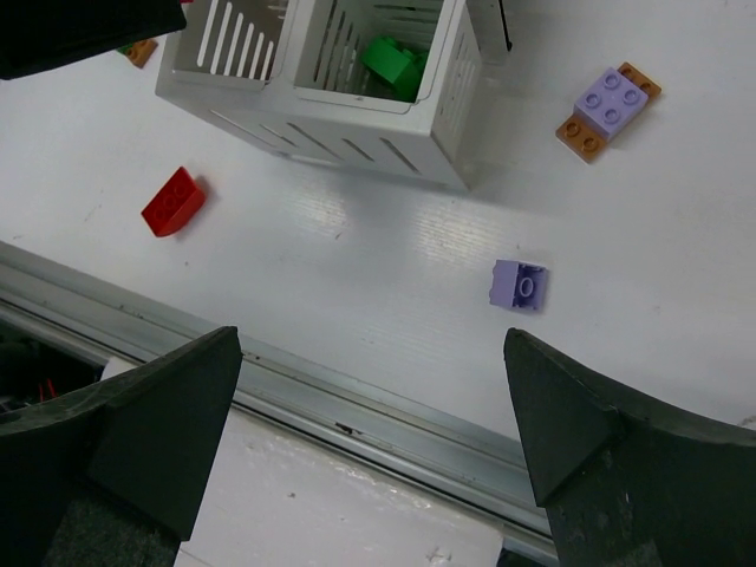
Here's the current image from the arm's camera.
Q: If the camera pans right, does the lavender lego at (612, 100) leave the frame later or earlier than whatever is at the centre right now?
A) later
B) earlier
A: A
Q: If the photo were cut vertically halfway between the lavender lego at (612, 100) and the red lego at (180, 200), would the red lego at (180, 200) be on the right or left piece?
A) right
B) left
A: B
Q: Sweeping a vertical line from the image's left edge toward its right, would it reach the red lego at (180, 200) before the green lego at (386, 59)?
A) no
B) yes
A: B
